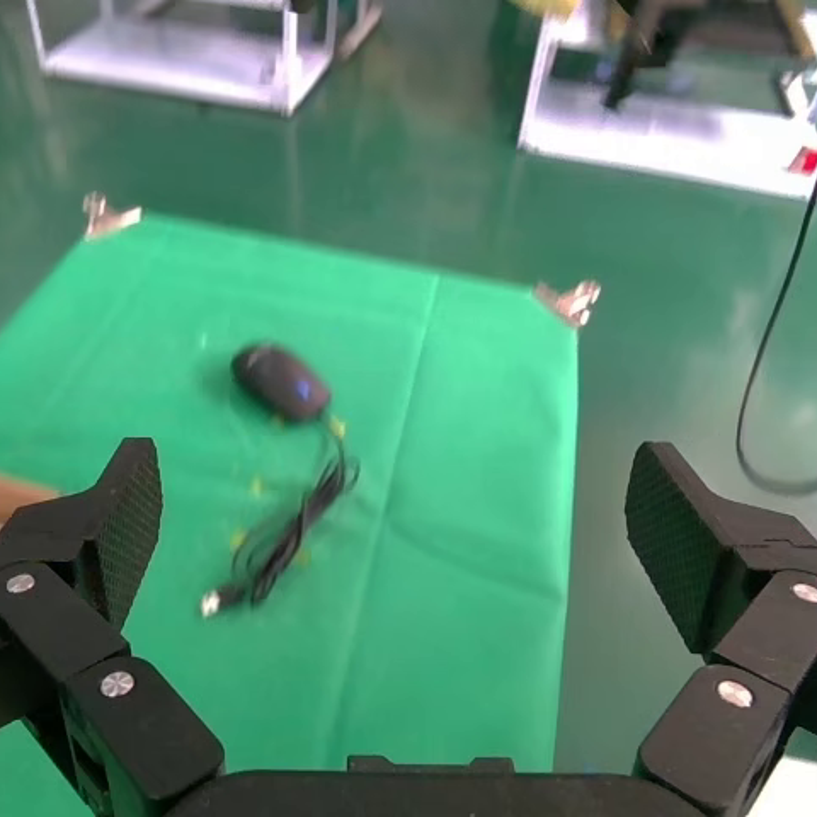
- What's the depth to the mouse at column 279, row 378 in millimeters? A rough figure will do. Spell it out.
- six hundred sixty-three millimetres
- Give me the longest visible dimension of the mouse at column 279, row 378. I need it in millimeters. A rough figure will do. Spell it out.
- ninety-four millimetres
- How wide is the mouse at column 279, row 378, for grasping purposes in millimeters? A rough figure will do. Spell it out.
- fifty-one millimetres
